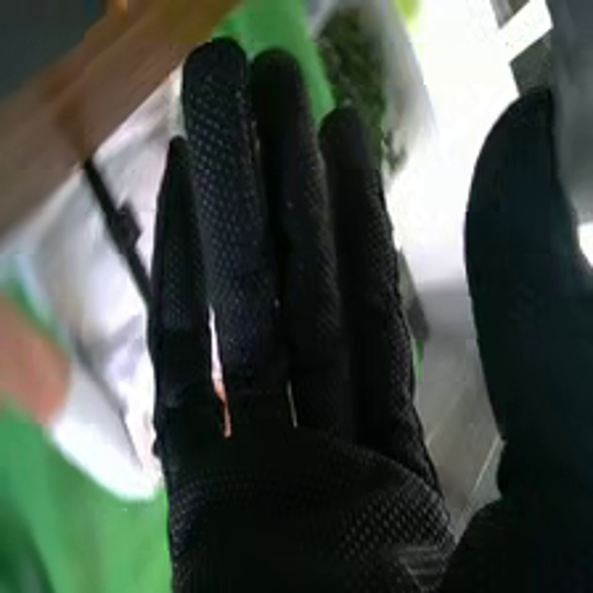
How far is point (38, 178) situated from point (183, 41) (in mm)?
185

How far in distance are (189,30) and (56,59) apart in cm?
14.4

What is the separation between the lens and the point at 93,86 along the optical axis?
0.302 meters

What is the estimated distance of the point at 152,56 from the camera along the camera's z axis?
33.8 cm

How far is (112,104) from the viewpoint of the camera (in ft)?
1.123

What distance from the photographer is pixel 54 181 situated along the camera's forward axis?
1.171ft

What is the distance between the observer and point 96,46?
0.271 m

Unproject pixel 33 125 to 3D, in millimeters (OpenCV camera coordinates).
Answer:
(-250, -89, 279)

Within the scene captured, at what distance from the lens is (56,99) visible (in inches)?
10.97

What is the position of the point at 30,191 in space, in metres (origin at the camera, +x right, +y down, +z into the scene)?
(-0.305, -0.065, 0.336)

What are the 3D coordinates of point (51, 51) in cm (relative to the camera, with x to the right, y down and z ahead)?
(-20.3, -11.2, 24.3)

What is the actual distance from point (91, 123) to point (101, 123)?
0.58 inches

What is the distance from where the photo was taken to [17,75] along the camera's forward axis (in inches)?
9.29

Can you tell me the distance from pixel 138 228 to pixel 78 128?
0.287ft

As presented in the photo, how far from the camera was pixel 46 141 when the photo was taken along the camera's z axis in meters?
0.305

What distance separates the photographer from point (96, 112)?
331mm
